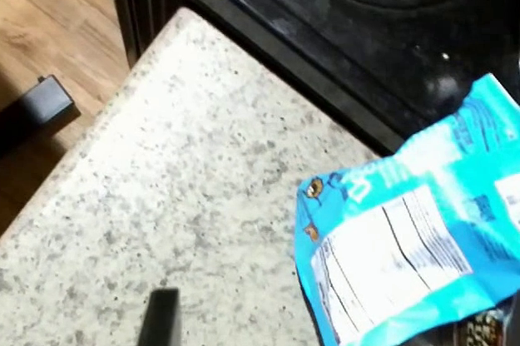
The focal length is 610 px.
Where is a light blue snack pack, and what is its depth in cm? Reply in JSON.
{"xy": [436, 226], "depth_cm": 34.8}
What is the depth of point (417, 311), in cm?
36.5
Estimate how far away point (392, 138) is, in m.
0.423
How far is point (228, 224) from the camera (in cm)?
43.5
